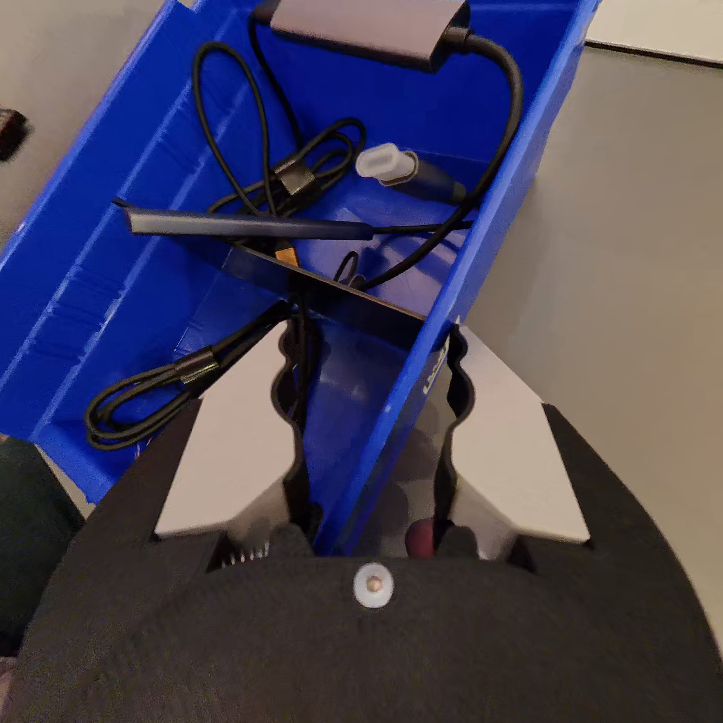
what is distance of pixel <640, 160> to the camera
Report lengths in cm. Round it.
18 cm.
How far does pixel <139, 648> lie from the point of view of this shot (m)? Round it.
0.04 m.
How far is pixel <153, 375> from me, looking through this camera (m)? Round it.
0.19 m.
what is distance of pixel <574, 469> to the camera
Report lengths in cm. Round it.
7 cm.
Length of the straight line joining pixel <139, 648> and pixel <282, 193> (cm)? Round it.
24 cm.
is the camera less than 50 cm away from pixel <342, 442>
Yep.
